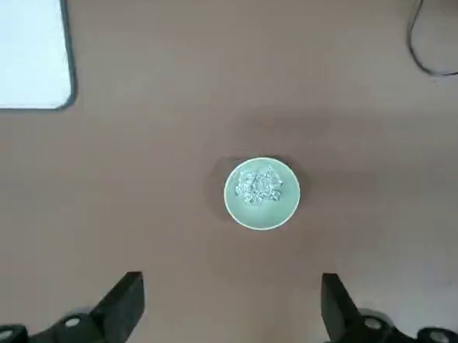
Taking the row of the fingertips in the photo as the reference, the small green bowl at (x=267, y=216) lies above it.
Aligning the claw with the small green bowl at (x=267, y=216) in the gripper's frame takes 3.1 centimetres right and 5.5 centimetres down.
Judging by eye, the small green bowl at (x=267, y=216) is 50.7 centimetres from the camera.
